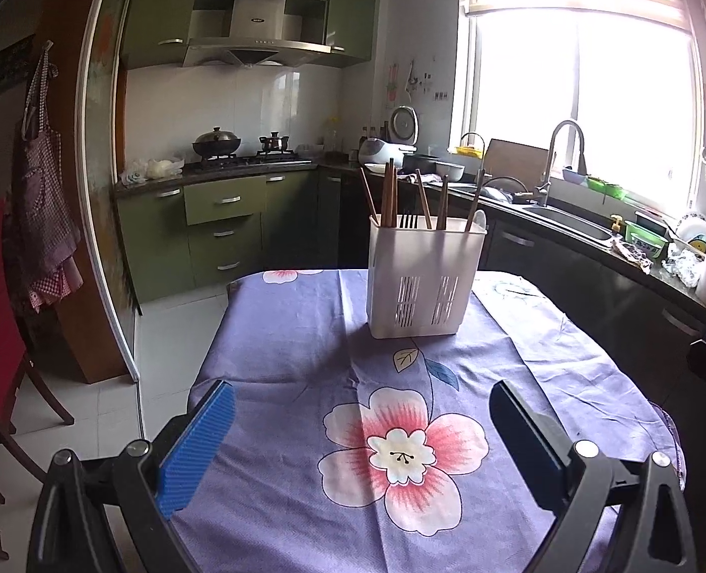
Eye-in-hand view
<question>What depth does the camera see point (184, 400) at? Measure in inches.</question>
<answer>Depth: 44.5 in.</answer>
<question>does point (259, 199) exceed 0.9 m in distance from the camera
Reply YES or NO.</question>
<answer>YES.</answer>
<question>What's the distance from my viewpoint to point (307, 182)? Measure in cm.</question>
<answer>It's about 188.6 cm away.</answer>
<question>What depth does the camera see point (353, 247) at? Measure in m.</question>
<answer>Looks like 1.794 m.</answer>
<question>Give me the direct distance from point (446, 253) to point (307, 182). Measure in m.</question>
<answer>Around 1.692 m, point to point.</answer>
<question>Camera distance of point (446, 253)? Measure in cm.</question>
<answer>36.5 cm from the camera.</answer>
